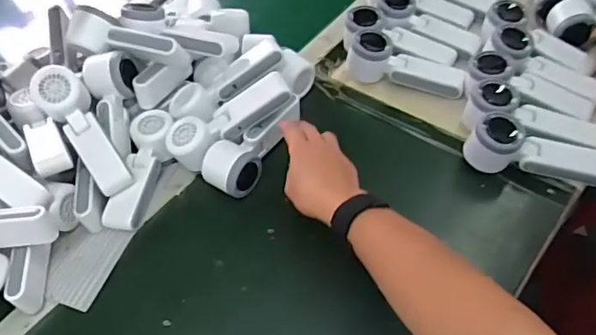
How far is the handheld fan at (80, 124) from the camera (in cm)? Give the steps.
Endpoints: (41, 69), (128, 186)
Real size ≈ 18.1 cm
Size in pixels = sqrt((128 - 41)^2 + (186 - 69)^2) = 146 px
Focal length ≈ 500 px
Distance = focal length * real size / size in pixels = 500 * 18.1 / 146 = 62.0 cm
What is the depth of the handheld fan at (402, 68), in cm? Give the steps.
Endpoints: (347, 54), (464, 75)
Real size ≈ 16.4 cm
Size in pixels = sqrt((464 - 347)^2 + (75 - 54)^2) = 119 px
Distance = focal length * real size / size in pixels = 500 * 16.4 / 119 = 68.9 cm
